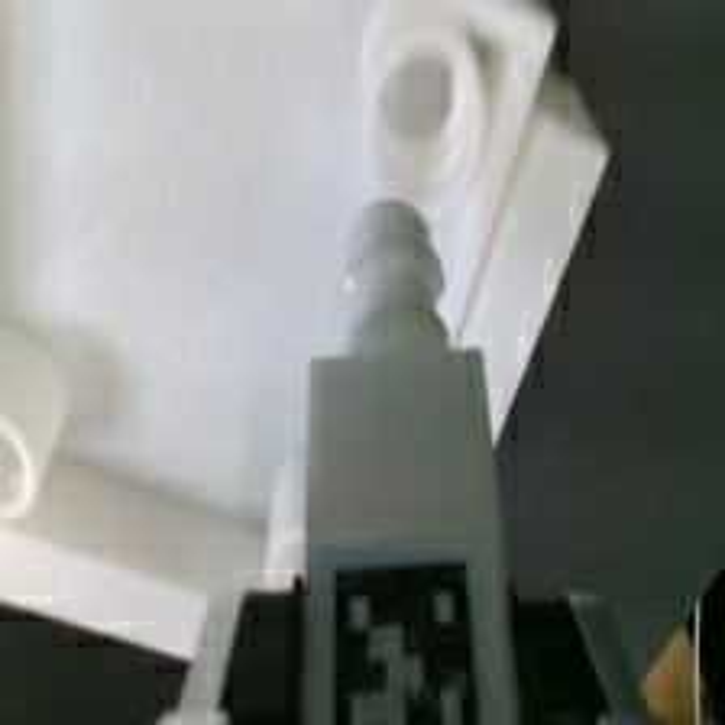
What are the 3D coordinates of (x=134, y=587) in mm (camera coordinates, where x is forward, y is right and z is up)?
(205, -93, -52)

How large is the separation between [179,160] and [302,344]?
0.056 metres

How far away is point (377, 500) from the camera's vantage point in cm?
7.6

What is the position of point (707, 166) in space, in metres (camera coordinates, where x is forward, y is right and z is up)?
(0.174, 0.115, 0.036)

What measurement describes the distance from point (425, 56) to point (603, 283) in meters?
0.086

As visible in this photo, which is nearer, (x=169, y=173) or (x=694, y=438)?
(x=169, y=173)

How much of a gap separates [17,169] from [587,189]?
0.180 metres

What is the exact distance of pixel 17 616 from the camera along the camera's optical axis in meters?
0.246

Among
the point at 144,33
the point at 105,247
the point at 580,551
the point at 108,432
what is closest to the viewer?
the point at 144,33

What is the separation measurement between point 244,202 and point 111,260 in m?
0.048

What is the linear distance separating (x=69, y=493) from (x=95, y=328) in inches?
1.93

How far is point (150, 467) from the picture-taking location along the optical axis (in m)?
0.211

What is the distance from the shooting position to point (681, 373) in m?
0.205

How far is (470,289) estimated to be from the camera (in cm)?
17.0

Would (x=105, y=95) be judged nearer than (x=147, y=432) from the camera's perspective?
Yes

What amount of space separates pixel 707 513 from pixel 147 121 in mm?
249

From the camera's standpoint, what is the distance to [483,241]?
16.6cm

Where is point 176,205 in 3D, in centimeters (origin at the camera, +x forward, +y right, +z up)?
(17.1, -6.4, 2.8)

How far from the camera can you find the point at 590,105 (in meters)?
0.165

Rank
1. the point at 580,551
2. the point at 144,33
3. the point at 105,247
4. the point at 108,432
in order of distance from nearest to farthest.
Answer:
the point at 144,33
the point at 105,247
the point at 108,432
the point at 580,551

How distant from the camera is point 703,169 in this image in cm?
17.4

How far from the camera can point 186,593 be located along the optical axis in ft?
0.681

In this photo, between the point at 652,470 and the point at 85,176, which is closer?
the point at 85,176
